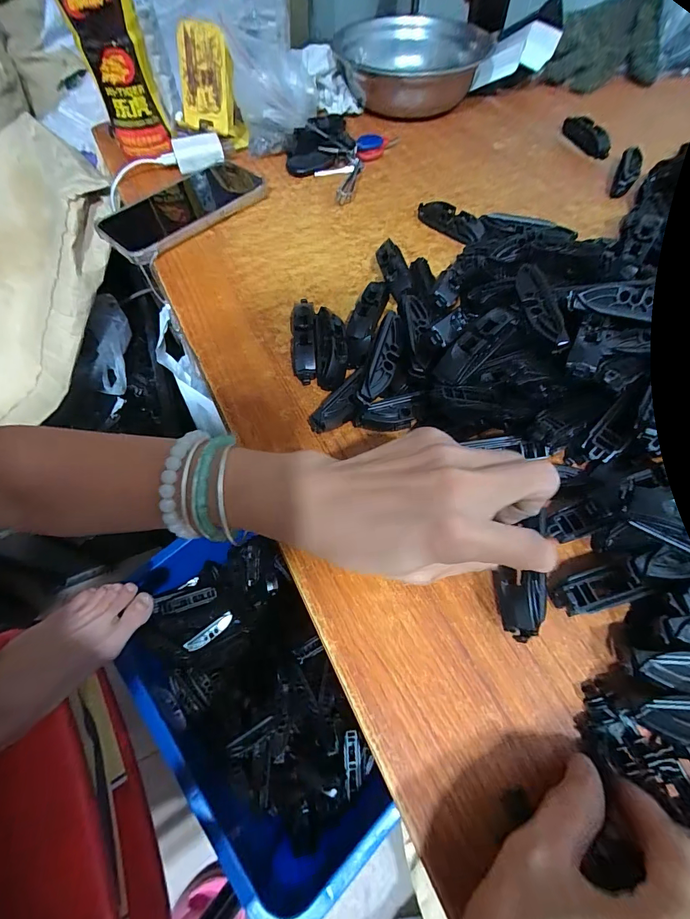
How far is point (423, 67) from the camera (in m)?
0.471
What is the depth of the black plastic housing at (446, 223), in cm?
37.1
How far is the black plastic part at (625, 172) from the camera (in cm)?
40.0
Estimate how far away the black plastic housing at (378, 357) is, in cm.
25.9
